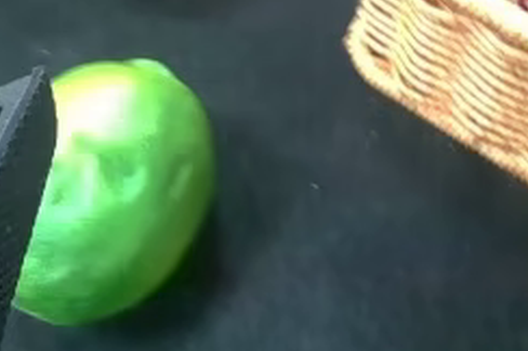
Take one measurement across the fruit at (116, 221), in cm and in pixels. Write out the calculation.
Actual size ~ 7.9 cm
Edges: (98, 320), (147, 60)
Size in the image = sqrt((147 - 98)**2 + (320 - 60)**2) = 265 px
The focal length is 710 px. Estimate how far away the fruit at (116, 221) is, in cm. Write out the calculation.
Depth = focal length * actual size / size in the image = 710 * 7.9 / 265 = 21.2 cm
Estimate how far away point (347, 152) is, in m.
0.261
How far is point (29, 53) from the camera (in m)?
0.292
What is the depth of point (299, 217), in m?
0.247
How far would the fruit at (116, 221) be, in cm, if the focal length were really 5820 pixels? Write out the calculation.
Depth = focal length * actual size / size in the image = 5820 * 7.9 / 265 = 173.5 cm
